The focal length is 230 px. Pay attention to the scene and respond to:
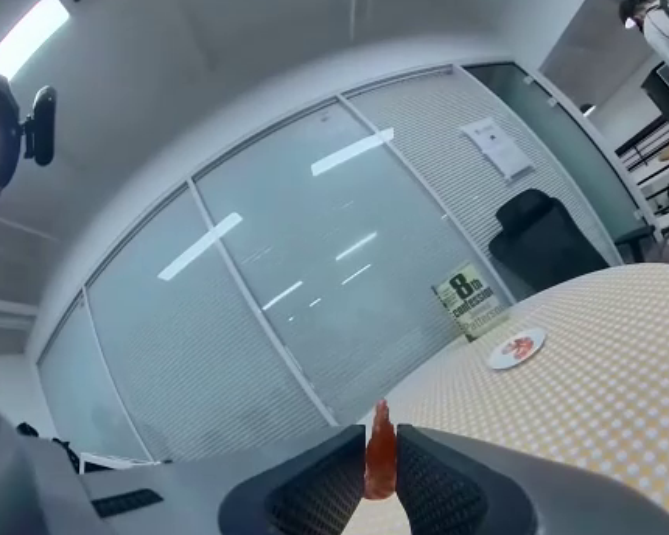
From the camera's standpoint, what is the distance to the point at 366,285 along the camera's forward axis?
111.0 cm

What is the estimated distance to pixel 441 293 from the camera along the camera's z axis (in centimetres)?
77.1

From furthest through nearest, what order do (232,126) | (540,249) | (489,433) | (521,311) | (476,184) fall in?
(232,126) > (476,184) > (540,249) > (521,311) > (489,433)

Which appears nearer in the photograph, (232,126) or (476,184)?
(476,184)

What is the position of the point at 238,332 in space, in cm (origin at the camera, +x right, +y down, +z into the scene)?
(-47.4, 29.9, 110.8)

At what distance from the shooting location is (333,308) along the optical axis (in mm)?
1094

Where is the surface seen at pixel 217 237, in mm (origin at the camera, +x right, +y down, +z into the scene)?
(-635, -175, 1266)

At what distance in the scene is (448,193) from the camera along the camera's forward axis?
3.984 ft

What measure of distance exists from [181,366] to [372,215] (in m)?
1.265

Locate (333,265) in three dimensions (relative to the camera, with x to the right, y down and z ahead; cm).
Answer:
(-0.5, -1.2, 115.5)

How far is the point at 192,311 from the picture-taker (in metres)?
1.166

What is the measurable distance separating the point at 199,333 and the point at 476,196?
65.69 inches

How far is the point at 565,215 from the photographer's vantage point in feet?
2.926

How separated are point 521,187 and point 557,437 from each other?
61.35 inches

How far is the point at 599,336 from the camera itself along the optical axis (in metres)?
0.234

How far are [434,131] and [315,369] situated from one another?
5.134 feet

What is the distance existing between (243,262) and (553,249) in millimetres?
1582

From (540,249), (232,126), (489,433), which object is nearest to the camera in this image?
(489,433)

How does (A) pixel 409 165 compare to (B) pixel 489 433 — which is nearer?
(B) pixel 489 433

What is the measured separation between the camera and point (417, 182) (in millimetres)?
1251

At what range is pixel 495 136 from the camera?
51.55 inches

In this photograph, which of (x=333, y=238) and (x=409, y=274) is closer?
(x=409, y=274)

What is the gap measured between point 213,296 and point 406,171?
1224mm
